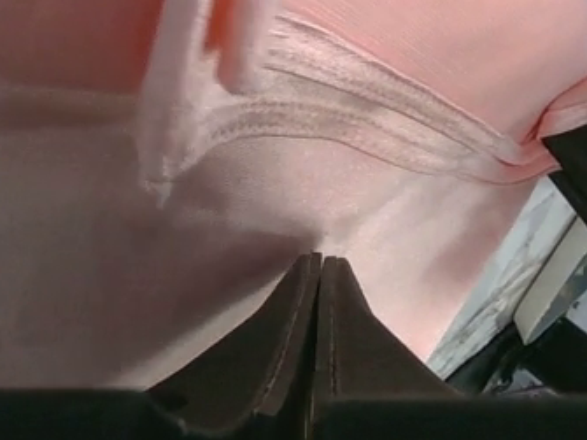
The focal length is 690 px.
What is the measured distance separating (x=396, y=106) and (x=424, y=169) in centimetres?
3.4

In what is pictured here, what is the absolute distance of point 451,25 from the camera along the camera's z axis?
139mm

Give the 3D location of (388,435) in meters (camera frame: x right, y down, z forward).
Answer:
(0.004, 0.010, 0.032)

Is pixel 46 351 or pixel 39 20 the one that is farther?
pixel 46 351

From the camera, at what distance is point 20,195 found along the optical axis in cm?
9.4

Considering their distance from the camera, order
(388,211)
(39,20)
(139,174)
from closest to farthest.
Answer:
1. (39,20)
2. (139,174)
3. (388,211)

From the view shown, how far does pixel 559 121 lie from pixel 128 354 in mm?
164

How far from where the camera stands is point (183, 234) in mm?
124

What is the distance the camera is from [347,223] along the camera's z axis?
164 mm

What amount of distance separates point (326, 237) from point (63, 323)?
63 millimetres

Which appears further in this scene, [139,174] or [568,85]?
[568,85]

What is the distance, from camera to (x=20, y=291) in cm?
10.5

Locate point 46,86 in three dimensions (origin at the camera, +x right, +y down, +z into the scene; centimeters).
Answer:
(-3.0, -1.7, 8.6)

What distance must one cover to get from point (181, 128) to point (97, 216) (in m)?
0.020

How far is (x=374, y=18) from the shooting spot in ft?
0.400

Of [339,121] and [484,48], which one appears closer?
[339,121]

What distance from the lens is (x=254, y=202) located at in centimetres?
13.3

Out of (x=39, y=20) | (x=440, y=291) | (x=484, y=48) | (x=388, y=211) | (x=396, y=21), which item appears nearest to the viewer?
(x=39, y=20)

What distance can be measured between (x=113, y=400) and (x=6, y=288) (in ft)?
0.246

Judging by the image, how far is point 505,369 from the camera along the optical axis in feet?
1.918

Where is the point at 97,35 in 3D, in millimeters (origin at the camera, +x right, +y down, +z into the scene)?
(-24, -23, 86)

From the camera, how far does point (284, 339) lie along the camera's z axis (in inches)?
3.78

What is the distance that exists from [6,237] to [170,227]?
30 millimetres
